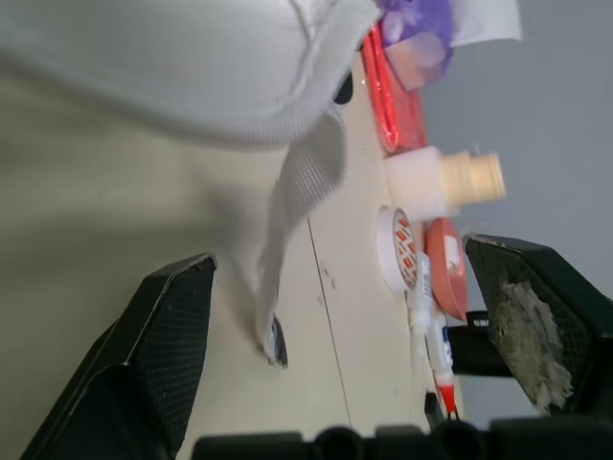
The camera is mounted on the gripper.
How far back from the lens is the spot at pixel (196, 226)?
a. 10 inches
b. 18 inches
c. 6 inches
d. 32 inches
c
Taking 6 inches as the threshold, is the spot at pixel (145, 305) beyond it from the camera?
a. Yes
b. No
b
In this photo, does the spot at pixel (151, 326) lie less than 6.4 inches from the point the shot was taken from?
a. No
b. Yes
b
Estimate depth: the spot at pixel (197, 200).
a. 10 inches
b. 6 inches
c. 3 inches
b
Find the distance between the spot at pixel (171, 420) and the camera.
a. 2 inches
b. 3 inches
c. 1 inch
b
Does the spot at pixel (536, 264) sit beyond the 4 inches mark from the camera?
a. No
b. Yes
a
